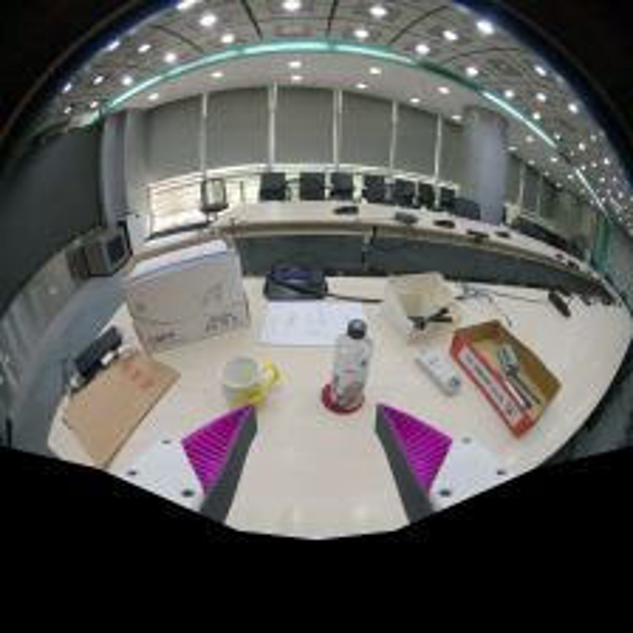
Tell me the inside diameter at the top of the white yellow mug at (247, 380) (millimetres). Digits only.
75

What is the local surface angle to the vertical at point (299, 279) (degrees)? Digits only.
73

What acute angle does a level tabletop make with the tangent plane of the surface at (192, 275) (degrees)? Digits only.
88

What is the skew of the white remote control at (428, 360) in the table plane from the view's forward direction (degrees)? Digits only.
25

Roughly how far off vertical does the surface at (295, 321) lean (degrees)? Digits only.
89

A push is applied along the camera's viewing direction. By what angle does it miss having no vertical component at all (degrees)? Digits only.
35

